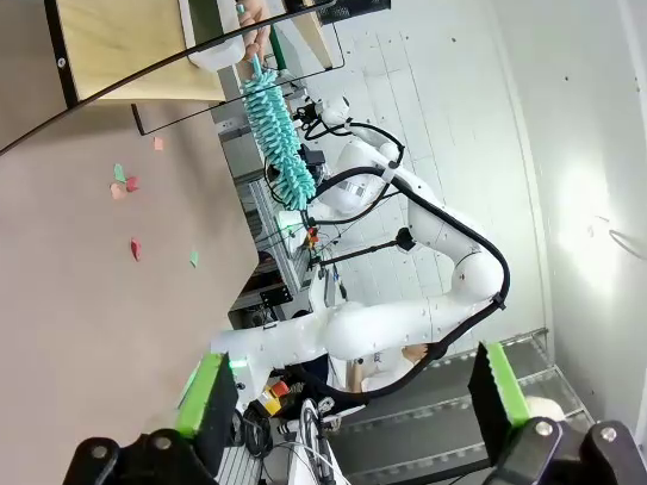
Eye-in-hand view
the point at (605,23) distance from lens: 5.6 feet
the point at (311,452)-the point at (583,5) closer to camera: The point at (311,452)
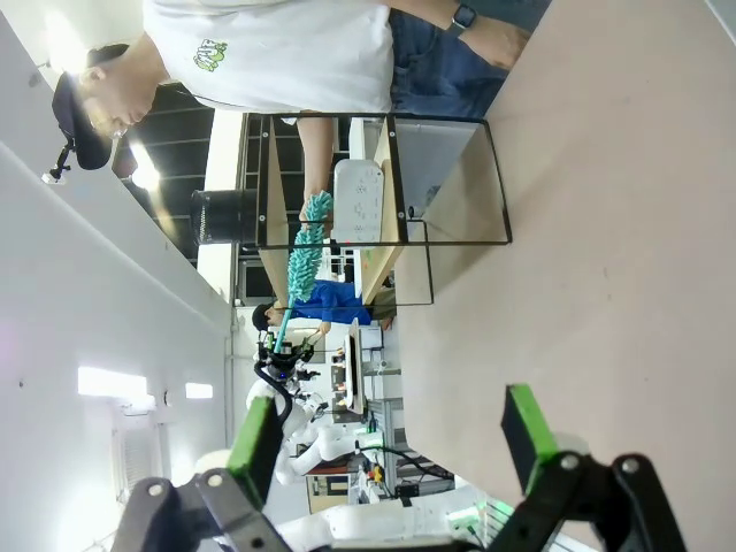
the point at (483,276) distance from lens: 2.1 feet
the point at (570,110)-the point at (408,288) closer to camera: The point at (570,110)
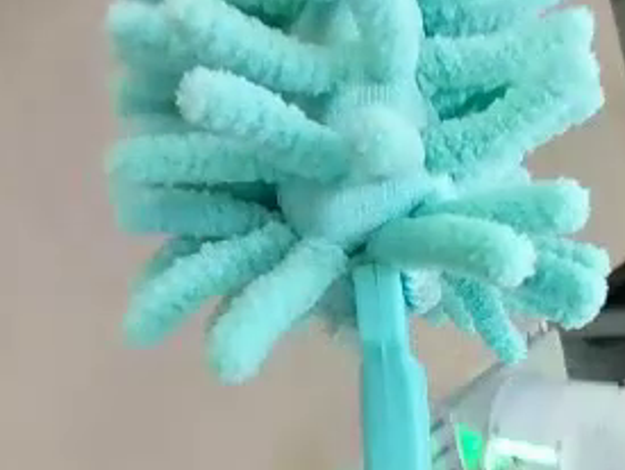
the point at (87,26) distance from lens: 1.4 feet
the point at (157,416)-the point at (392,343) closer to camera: The point at (392,343)
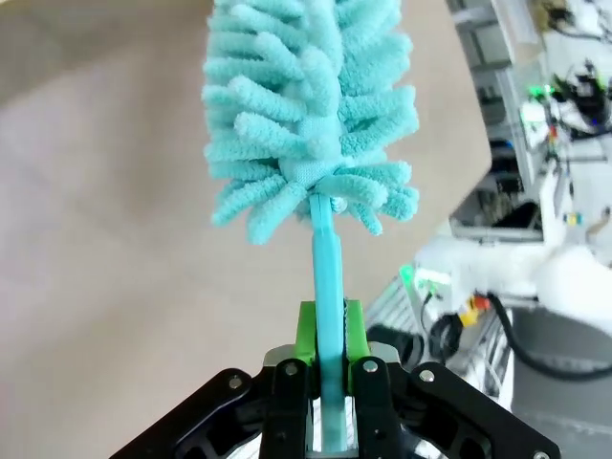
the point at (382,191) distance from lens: 0.4 feet
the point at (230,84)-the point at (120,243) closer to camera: The point at (230,84)
